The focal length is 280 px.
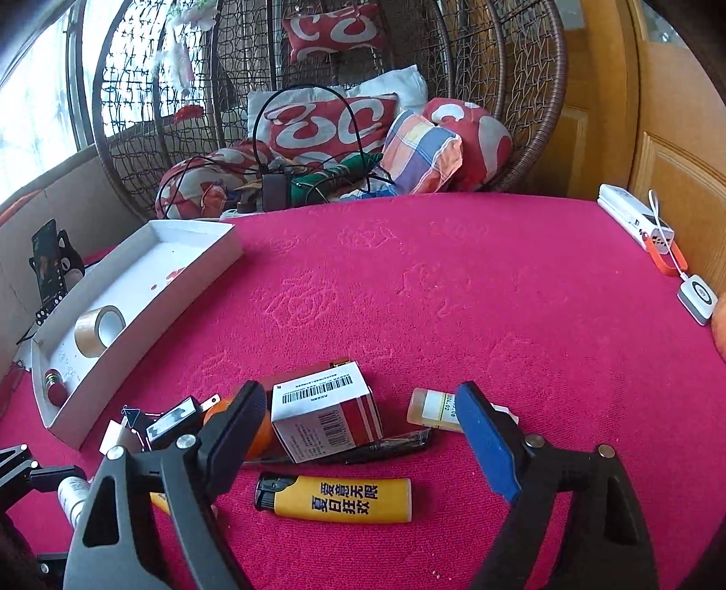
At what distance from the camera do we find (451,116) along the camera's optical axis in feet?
1.11

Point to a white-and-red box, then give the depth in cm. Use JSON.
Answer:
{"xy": [325, 411], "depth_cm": 11.8}

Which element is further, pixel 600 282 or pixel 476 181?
pixel 476 181

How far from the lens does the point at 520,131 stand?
371mm

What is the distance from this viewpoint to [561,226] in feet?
0.89

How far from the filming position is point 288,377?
15.7 cm

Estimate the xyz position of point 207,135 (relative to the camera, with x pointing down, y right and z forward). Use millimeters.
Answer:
(-508, -452, 621)

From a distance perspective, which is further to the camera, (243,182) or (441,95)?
(441,95)

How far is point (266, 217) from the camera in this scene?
0.38 metres

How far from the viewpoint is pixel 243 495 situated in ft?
0.40

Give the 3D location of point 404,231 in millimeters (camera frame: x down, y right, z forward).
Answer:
(-82, 47, 294)

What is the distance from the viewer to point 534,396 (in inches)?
5.57

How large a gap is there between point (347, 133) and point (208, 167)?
383 millimetres

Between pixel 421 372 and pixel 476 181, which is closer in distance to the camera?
pixel 421 372

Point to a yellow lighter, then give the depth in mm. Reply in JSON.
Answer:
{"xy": [340, 499], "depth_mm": 109}

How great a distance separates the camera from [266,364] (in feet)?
0.62

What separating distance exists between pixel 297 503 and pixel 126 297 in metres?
0.35

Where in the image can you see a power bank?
(635,218)

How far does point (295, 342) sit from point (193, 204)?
401mm

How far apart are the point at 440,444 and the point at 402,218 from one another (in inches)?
10.04
